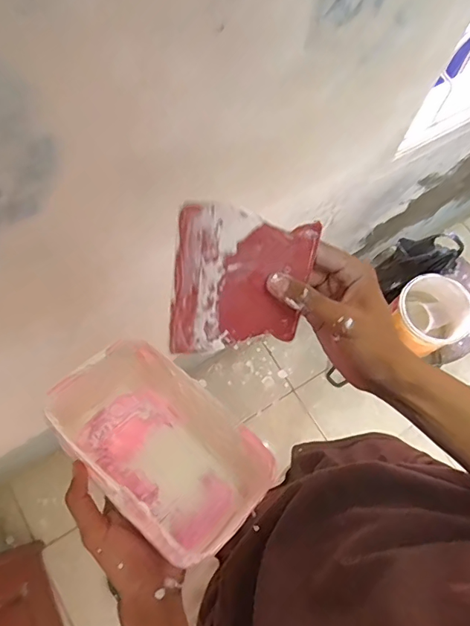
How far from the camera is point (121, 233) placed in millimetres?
670

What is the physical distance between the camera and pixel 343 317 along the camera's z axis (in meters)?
0.345

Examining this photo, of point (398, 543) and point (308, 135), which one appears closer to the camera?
point (398, 543)

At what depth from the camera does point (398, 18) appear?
0.550 meters

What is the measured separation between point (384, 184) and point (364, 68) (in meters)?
0.443

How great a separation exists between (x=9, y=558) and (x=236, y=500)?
0.937m

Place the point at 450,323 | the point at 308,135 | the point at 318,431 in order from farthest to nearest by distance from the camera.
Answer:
the point at 318,431 → the point at 450,323 → the point at 308,135

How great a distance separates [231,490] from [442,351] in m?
0.862

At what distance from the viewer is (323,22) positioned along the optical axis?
1.657 feet

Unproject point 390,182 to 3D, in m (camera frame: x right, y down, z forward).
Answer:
(0.334, -0.281, 1.018)

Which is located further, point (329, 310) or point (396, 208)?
point (396, 208)

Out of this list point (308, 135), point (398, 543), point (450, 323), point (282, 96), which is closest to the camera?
point (398, 543)

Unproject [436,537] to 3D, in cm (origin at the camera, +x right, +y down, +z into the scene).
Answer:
(14.6, 16.3, 34.2)

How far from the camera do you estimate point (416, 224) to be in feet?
4.733

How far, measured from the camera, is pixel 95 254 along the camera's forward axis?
68.8 cm

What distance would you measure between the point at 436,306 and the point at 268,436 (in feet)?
2.264

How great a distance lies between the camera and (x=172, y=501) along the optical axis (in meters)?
0.425

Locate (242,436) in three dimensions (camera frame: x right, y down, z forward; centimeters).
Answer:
(0.7, 10.6, 40.4)

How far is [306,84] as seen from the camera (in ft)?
1.916

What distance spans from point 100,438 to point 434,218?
1331 millimetres

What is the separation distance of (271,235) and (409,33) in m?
0.414

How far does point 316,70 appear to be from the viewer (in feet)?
1.877

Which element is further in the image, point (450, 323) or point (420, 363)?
point (450, 323)
